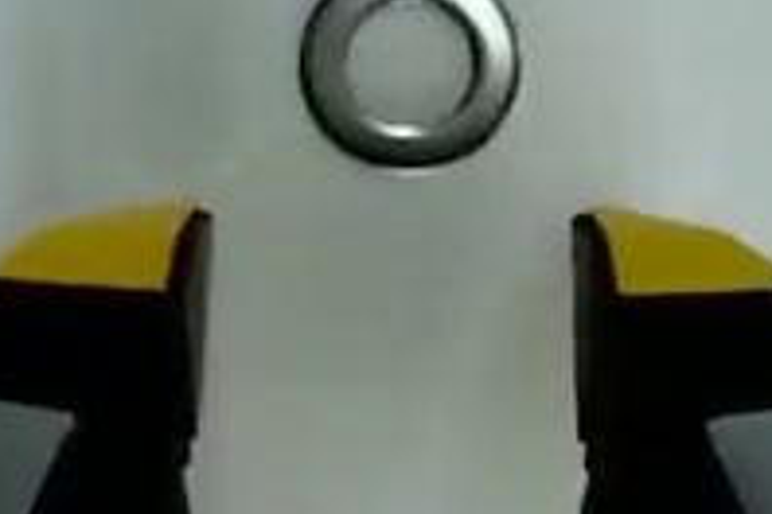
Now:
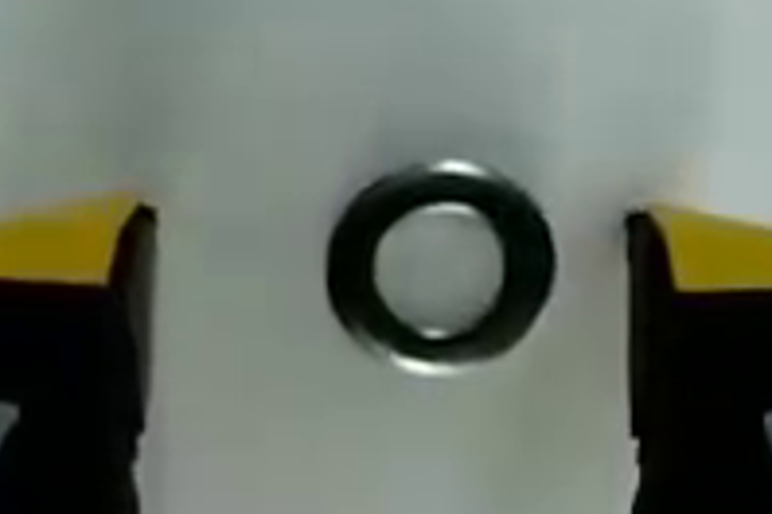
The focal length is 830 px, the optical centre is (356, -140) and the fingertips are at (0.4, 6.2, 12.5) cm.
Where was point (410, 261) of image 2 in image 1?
[378, 54]
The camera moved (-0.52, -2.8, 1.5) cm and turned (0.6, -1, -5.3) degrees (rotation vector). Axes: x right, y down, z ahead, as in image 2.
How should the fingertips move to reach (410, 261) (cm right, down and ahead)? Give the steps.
In image 1: (378, 54)
Lens distortion: too large to triangulate
Estimated depth ≈ 12.0 cm
Right of the camera ≈ 0.9 cm
Down from the camera ≈ 6.3 cm
Offset = (right, down, depth) - fingertips = (0.9, 6.3, 12.0) - (0.4, 6.2, 12.5) = (0.5, 0.1, -0.5) cm
If I closed now, would that point be between the fingertips? yes
